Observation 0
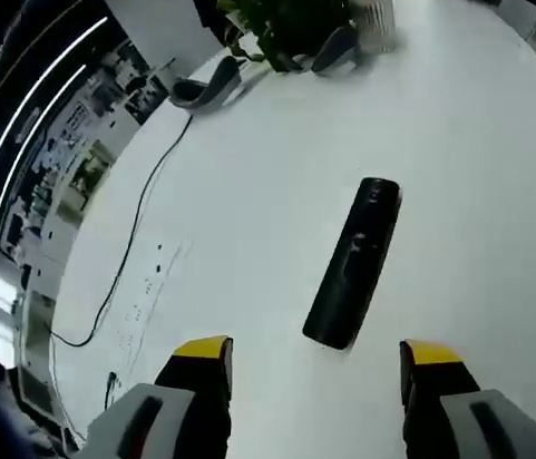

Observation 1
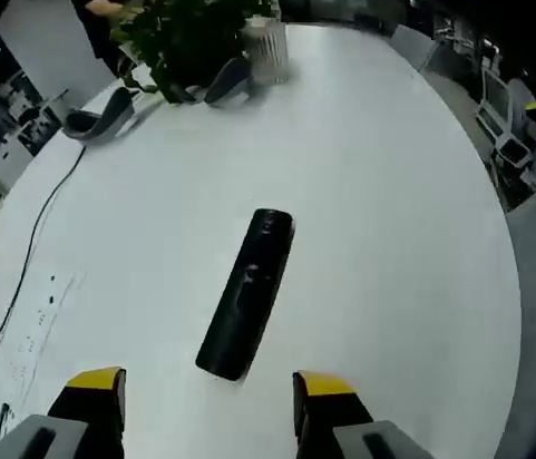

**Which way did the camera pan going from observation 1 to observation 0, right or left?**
Left.

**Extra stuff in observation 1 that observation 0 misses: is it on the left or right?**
Right.

